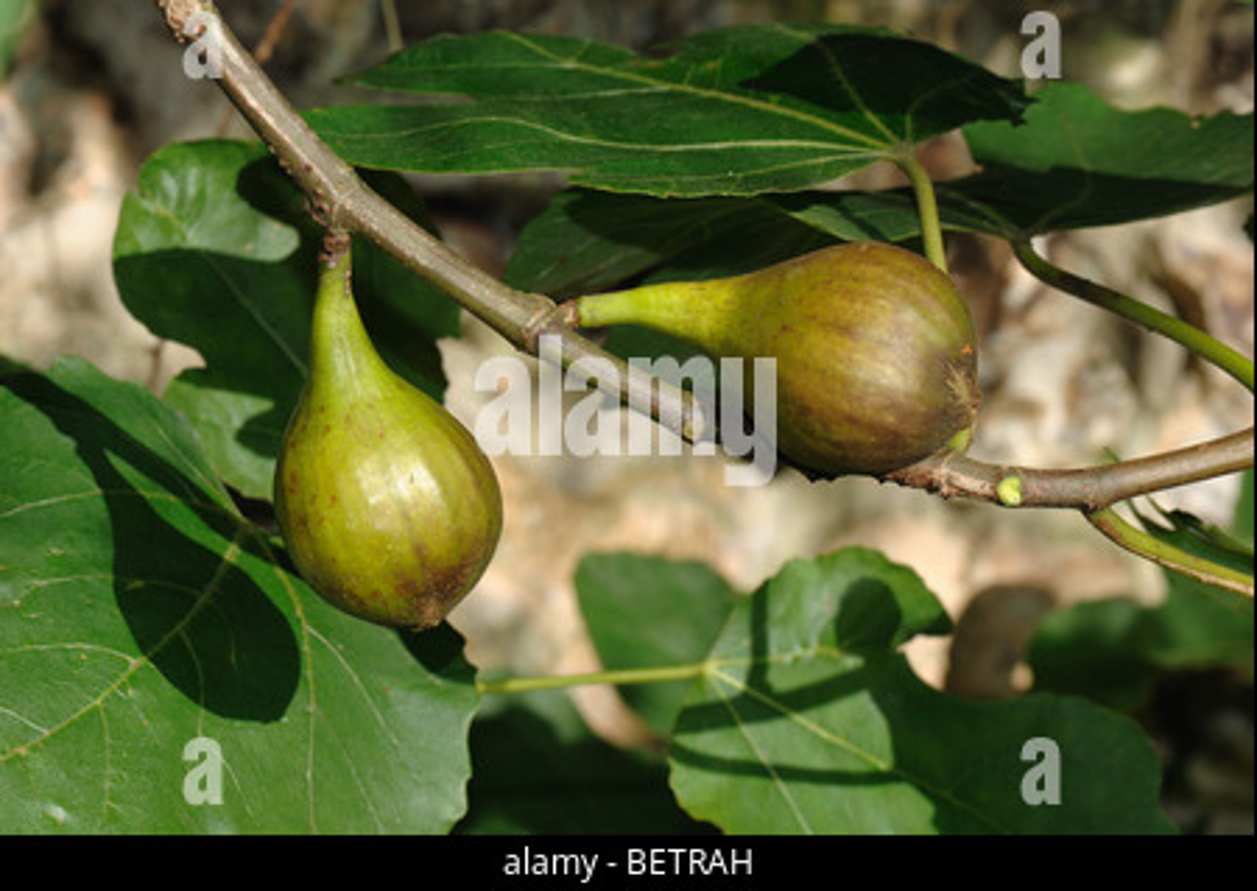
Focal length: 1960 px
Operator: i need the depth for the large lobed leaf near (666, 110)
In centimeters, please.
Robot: 39.4 centimeters
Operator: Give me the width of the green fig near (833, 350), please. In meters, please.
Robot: 0.038 meters
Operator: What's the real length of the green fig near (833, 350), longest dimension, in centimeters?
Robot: 6.8 centimeters
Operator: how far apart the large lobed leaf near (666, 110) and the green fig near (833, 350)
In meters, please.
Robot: 0.091 meters
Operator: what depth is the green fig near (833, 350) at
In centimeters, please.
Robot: 32.3 centimeters
